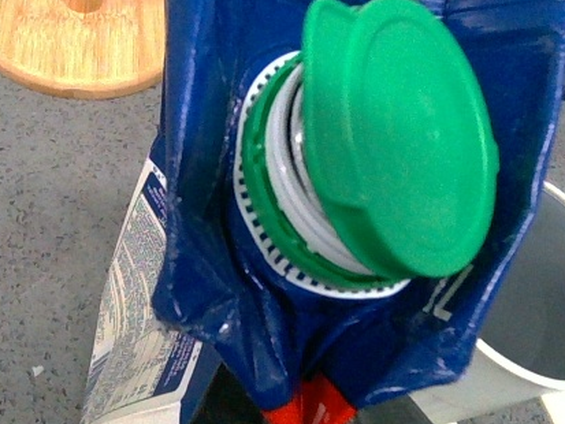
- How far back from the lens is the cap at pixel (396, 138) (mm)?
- 58 millimeters
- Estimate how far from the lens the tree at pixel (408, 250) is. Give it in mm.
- not in frame
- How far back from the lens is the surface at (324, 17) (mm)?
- 58 millimeters
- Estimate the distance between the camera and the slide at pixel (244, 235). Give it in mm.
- not in the image
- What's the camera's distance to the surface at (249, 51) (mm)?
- 69 millimeters
